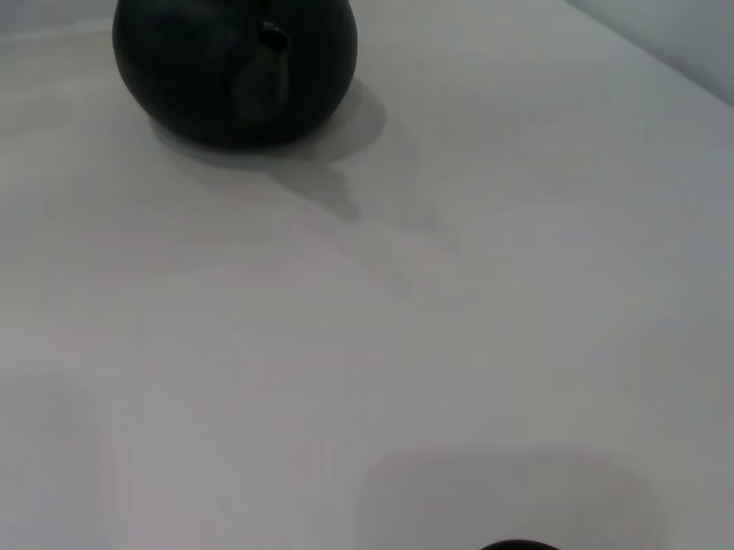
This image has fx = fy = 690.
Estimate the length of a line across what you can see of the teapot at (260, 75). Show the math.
Real span ≈ 12.2 cm
Opposite edges: (122, 75), (352, 75)
Span in the image = 352 - 122 = 230 px
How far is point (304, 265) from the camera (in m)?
0.32
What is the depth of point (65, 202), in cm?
35.2
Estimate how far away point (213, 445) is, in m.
0.25
